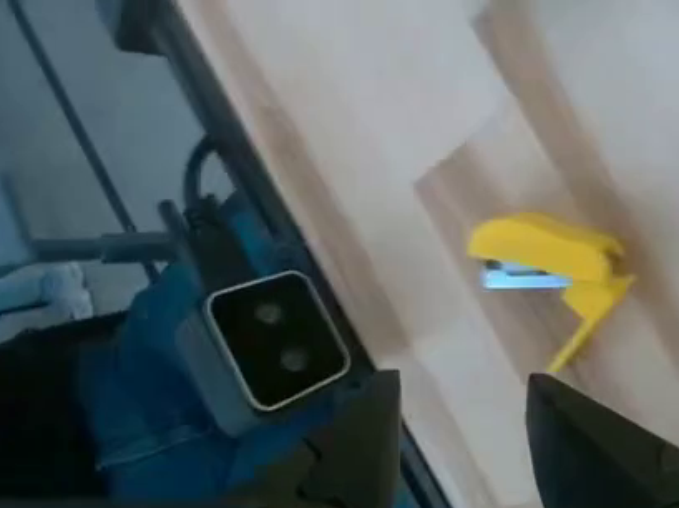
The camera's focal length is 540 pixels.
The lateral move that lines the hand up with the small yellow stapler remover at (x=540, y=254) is 22 millimetres right.
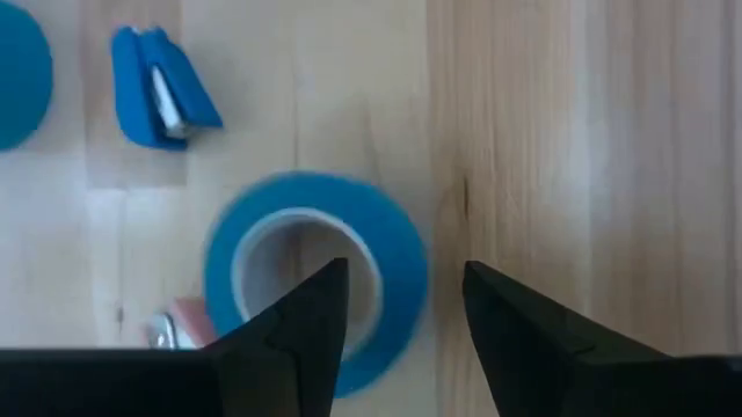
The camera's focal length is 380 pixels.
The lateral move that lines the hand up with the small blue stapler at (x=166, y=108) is 77 millimetres left.
